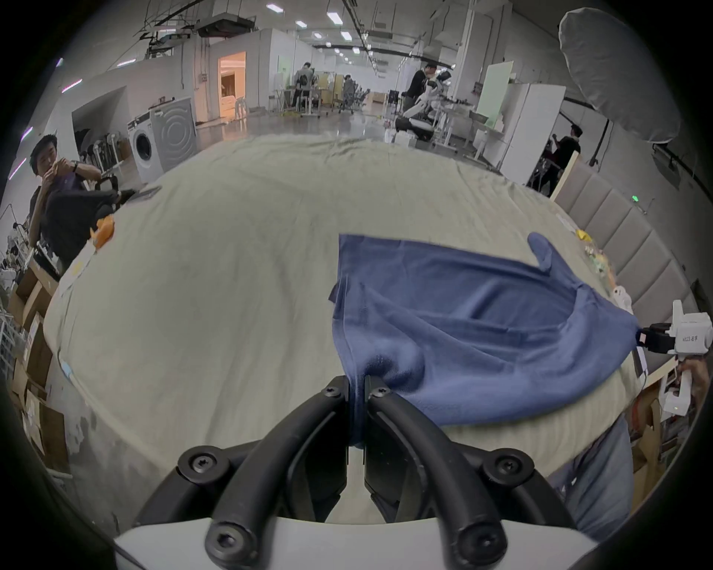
Prompt: How far is point (463, 254) from where the picture was taken? (Unit: centimeters) Answer in JSON.
Response: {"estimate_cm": 31.9}

Prompt: How far is point (420, 250) from where the picture was taken? (Unit: centimeters) Answer in JSON.
Response: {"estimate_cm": 31.5}

Prompt: How far is point (255, 258) from where the picture was taken? (Unit: centimeters) Answer in JSON.
Response: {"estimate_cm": 28.3}

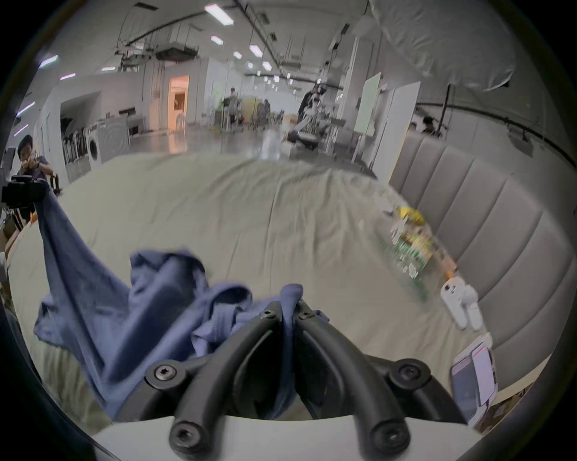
Prompt: How far is point (264, 216) from where the picture was taken? (Unit: centimeters) Answer in JSON.
Response: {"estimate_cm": 42.4}

Prompt: How far is point (365, 105) from where the picture was taken? (Unit: centimeters) Answer in JSON.
Response: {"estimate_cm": 291.9}

Prompt: How far is point (252, 116) from where the picture was taken? (Unit: centimeters) Answer in JSON.
Response: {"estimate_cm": 553.9}

